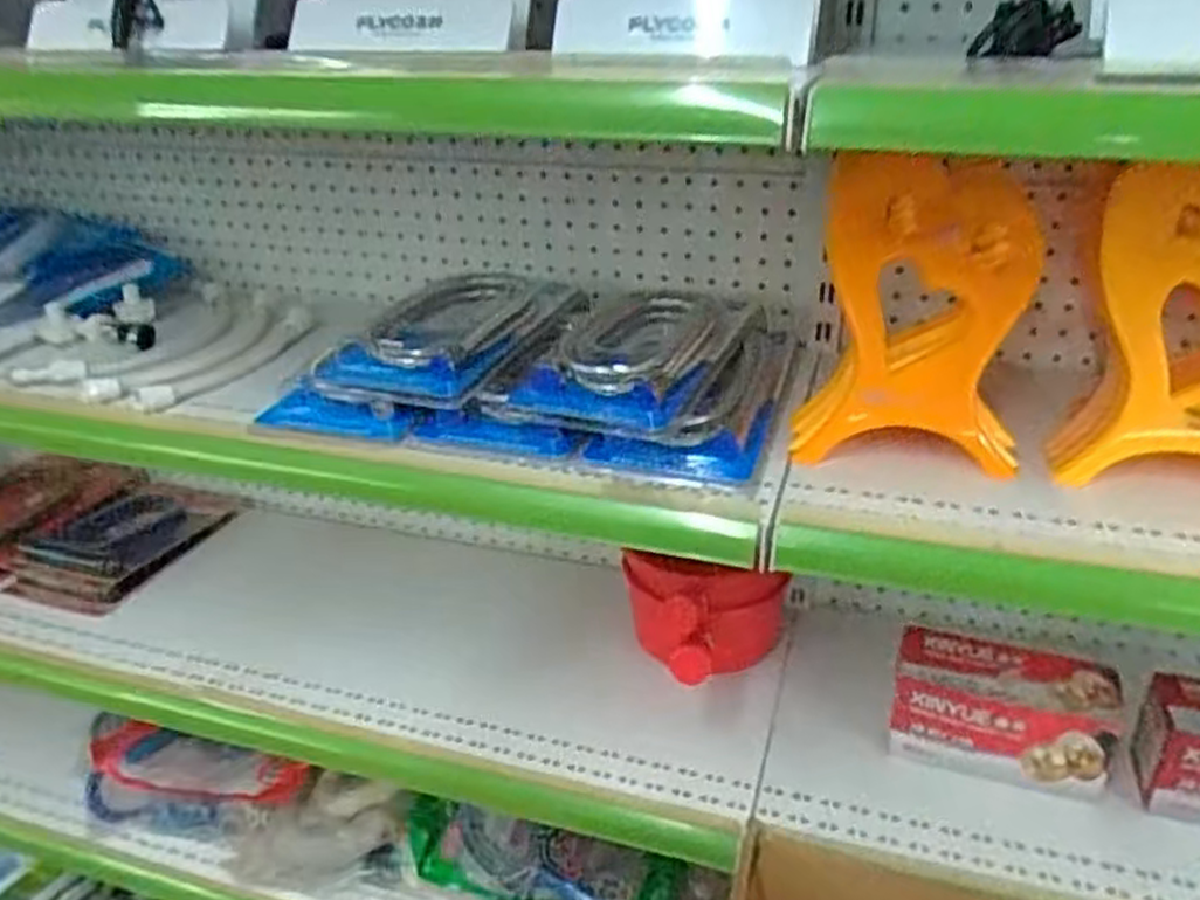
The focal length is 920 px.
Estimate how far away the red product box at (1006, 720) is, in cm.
87.5
